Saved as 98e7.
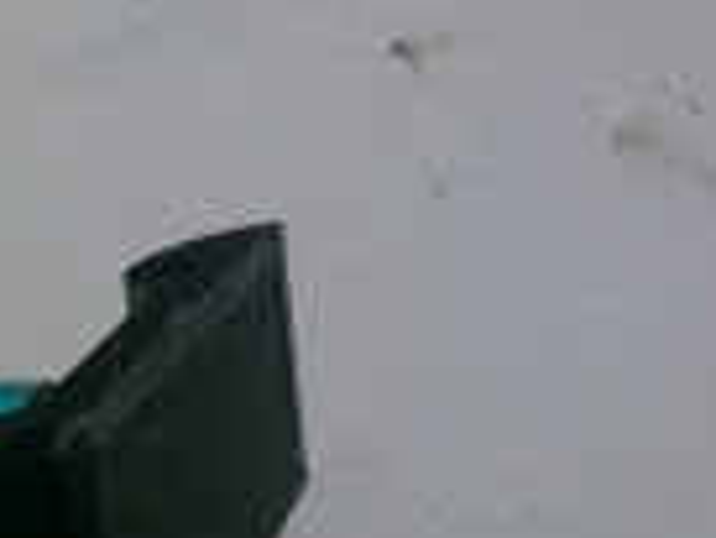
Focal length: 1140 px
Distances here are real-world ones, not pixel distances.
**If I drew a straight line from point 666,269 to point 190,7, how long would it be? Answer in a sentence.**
The vector from point 666,269 to point 190,7 has a length of 0.118 m.

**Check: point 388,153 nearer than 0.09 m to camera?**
No.

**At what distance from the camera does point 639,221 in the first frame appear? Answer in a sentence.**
The estimated depth of point 639,221 in the first frame from the camera is 0.191 m.

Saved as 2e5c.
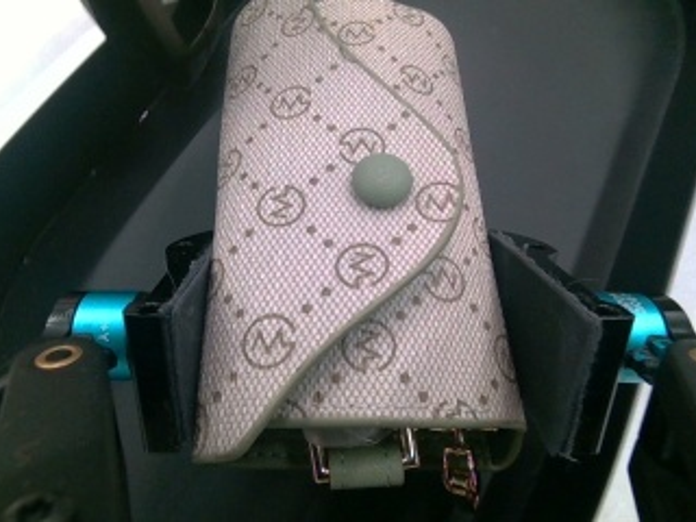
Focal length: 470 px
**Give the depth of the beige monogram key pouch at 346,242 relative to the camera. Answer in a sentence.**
The estimated depth of the beige monogram key pouch at 346,242 from the camera is 0.077 m.

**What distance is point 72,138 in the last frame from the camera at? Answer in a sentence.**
The distance between the lens and point 72,138 in the last frame is 0.126 m.

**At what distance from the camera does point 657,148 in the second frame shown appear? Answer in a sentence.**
Point 657,148 in the second frame shown has a depth from the camera of 0.149 m.

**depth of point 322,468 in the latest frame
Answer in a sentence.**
The depth at point 322,468 in the latest frame is 0.080 m.

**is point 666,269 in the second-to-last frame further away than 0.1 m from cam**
Yes.

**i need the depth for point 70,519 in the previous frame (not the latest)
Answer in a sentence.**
The distance from the camera to point 70,519 in the previous frame (not the latest) comes out to 0.073 m.

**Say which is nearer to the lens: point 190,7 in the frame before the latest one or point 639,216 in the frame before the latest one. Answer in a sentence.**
From the camera's viewpoint, the closer of point 190,7 in the frame before the latest one and point 639,216 in the frame before the latest one is point 639,216 in the frame before the latest one.

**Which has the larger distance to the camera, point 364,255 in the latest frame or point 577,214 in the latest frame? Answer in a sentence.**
Between point 364,255 in the latest frame and point 577,214 in the latest frame, the object deeper in the scene is point 577,214 in the latest frame.

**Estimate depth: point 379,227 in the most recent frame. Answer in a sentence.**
In camera coordinates, point 379,227 in the most recent frame has a depth of 0.078 m.

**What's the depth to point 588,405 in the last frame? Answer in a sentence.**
The z-distance from the camera to point 588,405 in the last frame is 0.073 m.

